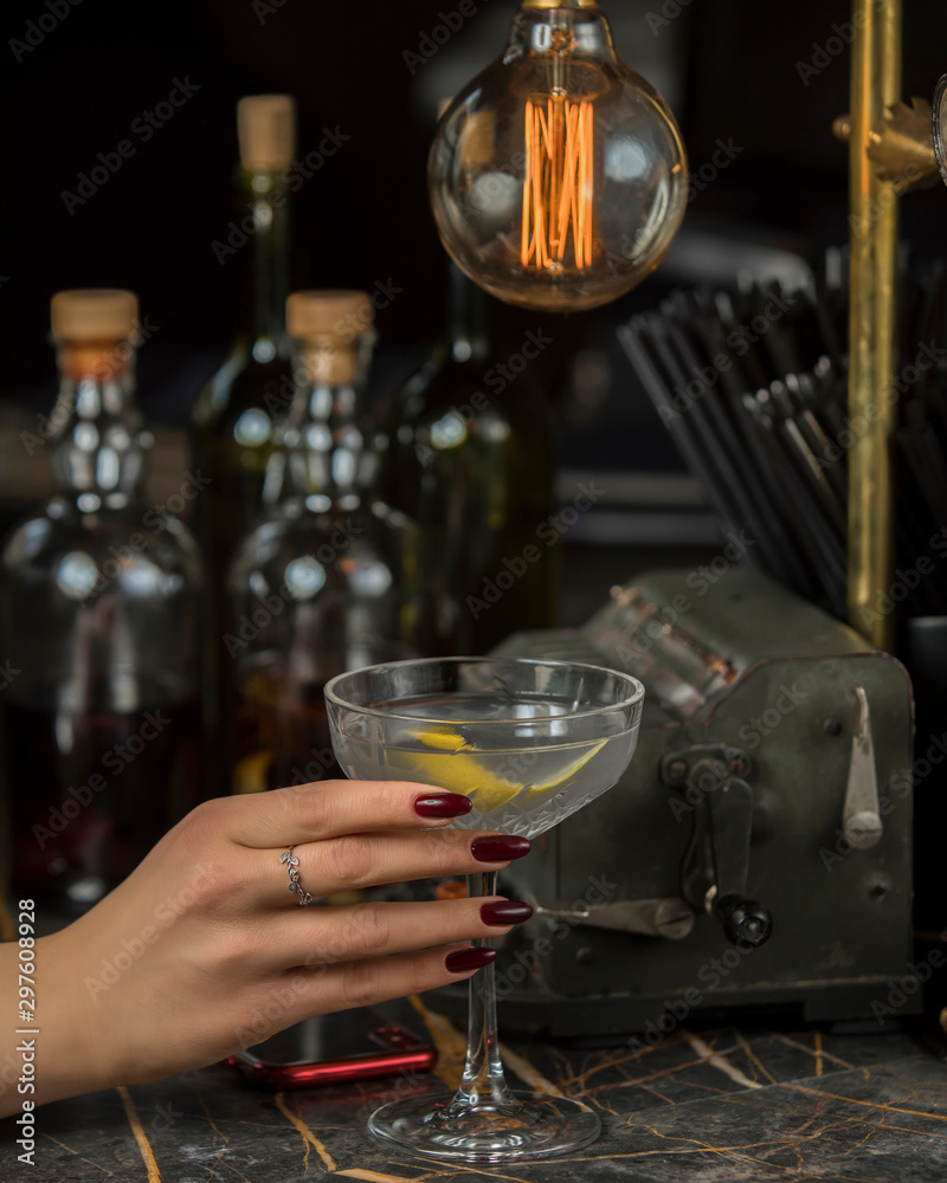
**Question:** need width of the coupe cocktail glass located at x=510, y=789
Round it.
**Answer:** Probably around 8 cm.

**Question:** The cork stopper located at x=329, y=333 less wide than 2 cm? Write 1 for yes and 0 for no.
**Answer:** 0

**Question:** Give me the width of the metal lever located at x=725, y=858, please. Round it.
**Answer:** 2 cm, roughly.

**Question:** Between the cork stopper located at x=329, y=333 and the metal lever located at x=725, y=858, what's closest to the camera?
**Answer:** the metal lever

